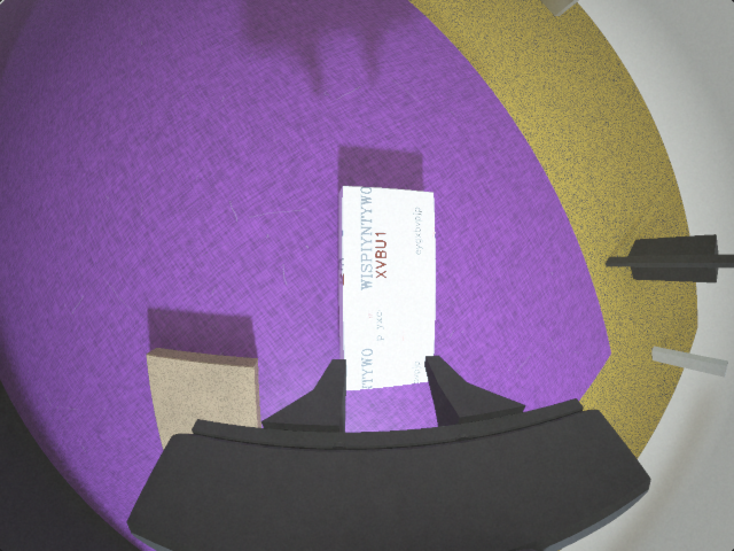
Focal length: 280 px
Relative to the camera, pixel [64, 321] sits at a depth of 0.160 meters.
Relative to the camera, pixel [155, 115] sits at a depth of 0.178 meters.
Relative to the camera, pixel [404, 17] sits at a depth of 0.228 meters.
